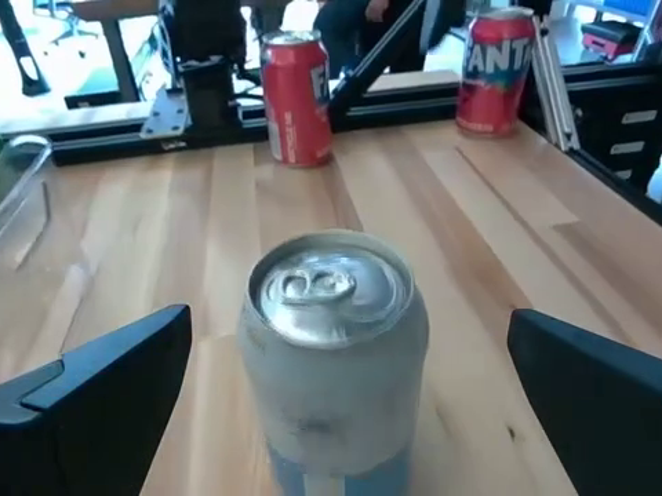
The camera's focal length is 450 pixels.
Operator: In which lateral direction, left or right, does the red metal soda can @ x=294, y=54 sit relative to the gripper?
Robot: Left
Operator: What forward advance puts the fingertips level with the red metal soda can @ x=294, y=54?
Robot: 13.2 inches
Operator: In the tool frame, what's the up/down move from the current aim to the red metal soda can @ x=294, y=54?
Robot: 3.4 inches up
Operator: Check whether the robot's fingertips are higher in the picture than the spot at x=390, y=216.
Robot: No
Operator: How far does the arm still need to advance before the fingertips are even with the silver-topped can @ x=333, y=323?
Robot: 0.7 inches
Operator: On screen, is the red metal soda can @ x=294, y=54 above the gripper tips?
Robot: Yes
